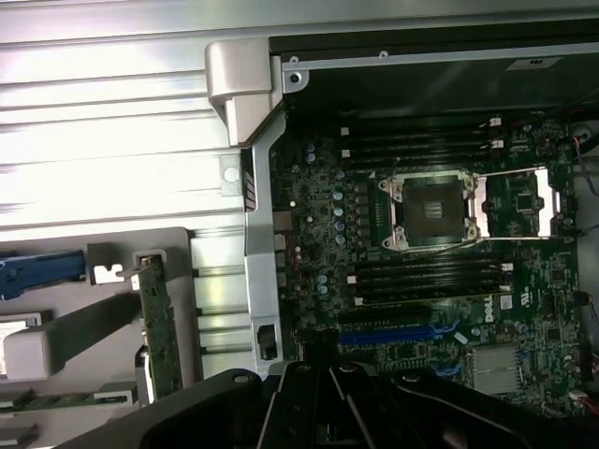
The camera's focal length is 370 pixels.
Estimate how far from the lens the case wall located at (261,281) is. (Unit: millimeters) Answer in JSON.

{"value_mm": 203}

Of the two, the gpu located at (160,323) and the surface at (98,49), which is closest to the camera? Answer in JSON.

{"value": "gpu located at (160,323)"}

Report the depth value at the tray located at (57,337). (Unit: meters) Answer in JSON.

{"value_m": 0.237}

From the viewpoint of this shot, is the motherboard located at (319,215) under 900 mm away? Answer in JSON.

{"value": true}

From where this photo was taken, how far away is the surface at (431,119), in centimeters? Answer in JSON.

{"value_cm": 35.2}

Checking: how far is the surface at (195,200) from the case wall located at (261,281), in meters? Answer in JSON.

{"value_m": 0.196}

